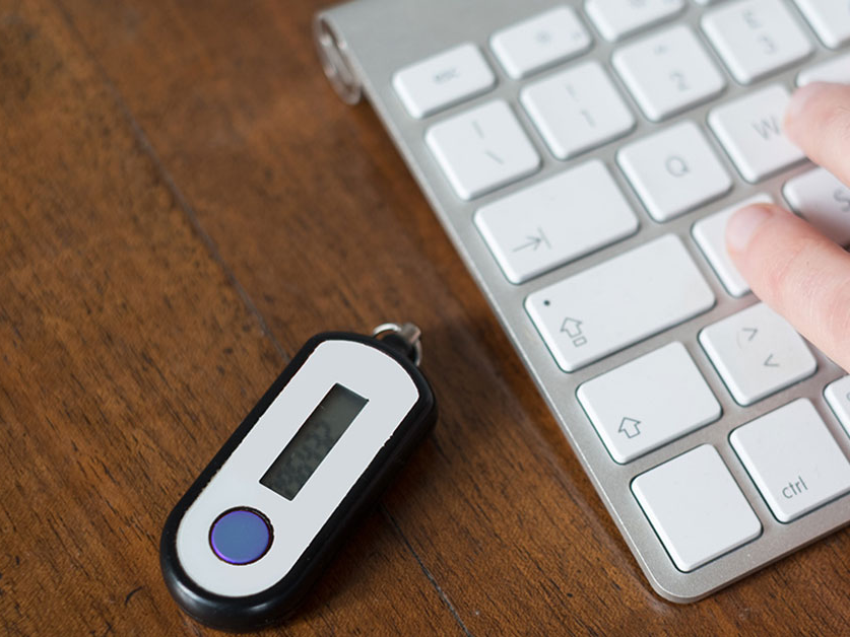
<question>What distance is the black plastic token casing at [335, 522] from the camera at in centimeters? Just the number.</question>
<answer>20</answer>
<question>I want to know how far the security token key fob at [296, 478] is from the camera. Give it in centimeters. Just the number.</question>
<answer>21</answer>
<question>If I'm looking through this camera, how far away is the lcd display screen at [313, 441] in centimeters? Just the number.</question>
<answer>21</answer>
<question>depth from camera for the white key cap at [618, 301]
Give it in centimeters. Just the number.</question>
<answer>22</answer>
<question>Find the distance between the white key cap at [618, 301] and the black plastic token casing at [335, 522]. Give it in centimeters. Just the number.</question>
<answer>5</answer>
